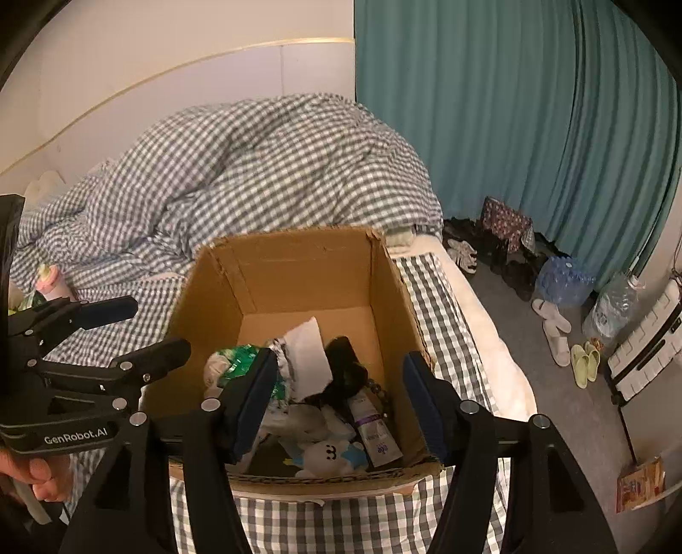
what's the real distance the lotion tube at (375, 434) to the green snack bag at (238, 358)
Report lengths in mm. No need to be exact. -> 164 mm
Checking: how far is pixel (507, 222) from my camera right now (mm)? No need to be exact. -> 1461 mm
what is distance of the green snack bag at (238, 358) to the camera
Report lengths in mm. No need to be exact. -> 248 mm
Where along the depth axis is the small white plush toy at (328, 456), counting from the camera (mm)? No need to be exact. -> 204 mm
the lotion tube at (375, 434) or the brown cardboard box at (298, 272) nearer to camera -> The lotion tube
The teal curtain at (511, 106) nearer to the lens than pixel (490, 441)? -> No
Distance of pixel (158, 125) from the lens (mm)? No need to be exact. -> 368 mm
